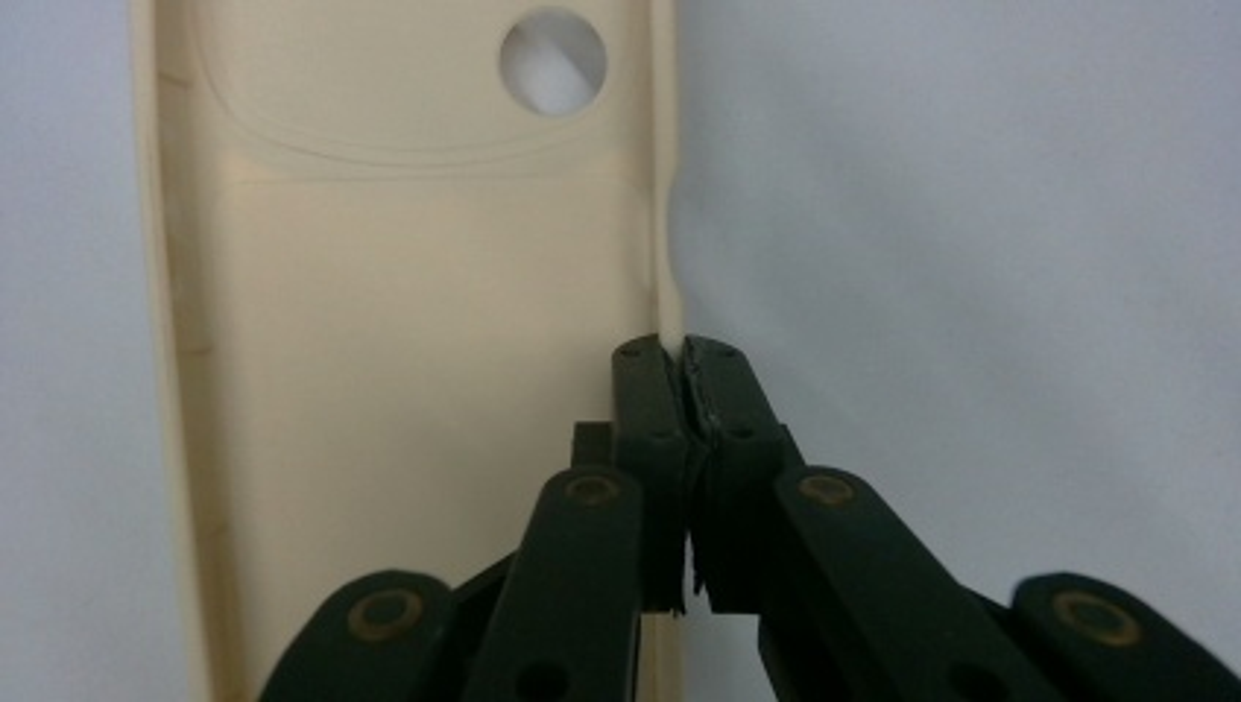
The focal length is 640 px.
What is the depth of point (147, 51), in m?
0.088
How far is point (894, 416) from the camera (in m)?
0.123
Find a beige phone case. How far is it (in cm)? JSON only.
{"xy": [411, 241], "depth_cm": 9.4}
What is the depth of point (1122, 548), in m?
0.130
